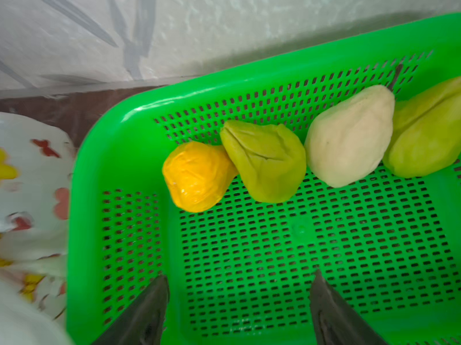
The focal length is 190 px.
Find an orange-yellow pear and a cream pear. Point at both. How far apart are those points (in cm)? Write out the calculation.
Orange-yellow pear: at (197, 176), depth ≈ 17.4 cm
Cream pear: at (350, 140), depth ≈ 16.1 cm
Gap across the image ≈ 13.2 cm
Depth gap = 17.4 − 16.1 = 1.3 cm
Distance = √(gap across the image² + depth gap²) = √(13.2² + 1.3²) = 13.3 cm
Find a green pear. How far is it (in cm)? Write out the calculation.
Pixel: (266, 161)
Edges: (251, 123), (291, 197)
Span in the image = √((291 − 251)² + (197 − 123)²) = 84 px
True span ≈ 7.6 cm
Distance = focal length × true span / span in the image = 190 × 7.6 / 84 = 17.2 cm
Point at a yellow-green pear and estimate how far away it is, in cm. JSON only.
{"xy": [431, 128], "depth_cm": 16.2}
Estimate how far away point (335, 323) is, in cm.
7.0
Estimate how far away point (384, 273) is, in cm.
19.5
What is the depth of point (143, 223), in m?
0.201
